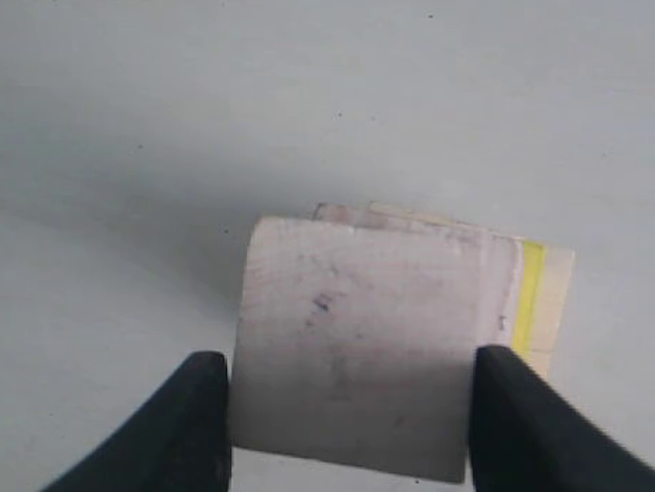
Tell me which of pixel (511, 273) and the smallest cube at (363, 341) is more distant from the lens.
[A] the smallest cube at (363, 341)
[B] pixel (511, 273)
B
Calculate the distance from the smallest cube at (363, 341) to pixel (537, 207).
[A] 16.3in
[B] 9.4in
B
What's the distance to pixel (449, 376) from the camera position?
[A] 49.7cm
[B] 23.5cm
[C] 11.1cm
C
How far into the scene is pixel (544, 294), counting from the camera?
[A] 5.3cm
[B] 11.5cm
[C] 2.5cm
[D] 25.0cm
D
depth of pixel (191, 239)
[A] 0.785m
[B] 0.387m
B
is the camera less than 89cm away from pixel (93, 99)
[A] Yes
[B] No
A
